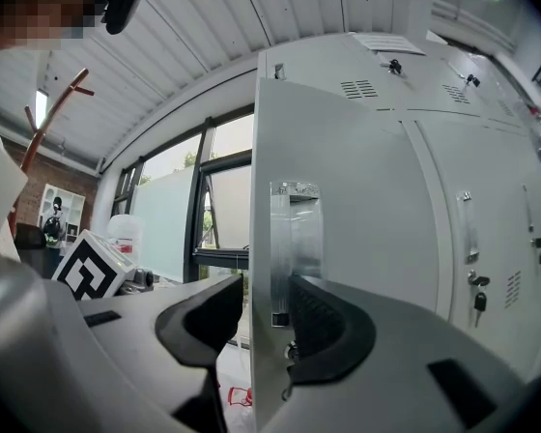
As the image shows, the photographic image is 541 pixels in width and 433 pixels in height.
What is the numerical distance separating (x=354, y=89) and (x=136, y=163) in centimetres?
320.3

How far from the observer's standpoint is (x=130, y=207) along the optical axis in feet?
5.873

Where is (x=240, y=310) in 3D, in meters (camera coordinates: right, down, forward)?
(-0.022, 0.069, 0.096)

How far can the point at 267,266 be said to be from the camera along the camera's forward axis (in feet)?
0.347

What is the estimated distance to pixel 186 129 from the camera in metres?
1.524

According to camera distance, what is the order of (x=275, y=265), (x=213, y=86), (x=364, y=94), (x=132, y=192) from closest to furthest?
(x=275, y=265)
(x=364, y=94)
(x=213, y=86)
(x=132, y=192)

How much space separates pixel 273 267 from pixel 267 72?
0.489 meters

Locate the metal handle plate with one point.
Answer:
[296,247]

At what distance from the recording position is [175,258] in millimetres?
1269

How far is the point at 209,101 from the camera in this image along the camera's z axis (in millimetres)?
1207

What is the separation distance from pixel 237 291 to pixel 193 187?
4.454 feet

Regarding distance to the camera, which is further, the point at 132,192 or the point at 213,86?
the point at 132,192

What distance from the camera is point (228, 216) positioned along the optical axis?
128.5 cm

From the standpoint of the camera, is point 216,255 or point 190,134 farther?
point 190,134

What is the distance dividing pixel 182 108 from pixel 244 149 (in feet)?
3.173

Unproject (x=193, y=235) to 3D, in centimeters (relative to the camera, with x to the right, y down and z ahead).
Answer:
(-66.0, 17.1, 117.0)

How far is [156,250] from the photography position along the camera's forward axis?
4.575 ft

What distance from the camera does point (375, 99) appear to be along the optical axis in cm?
19.8

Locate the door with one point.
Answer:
[341, 199]
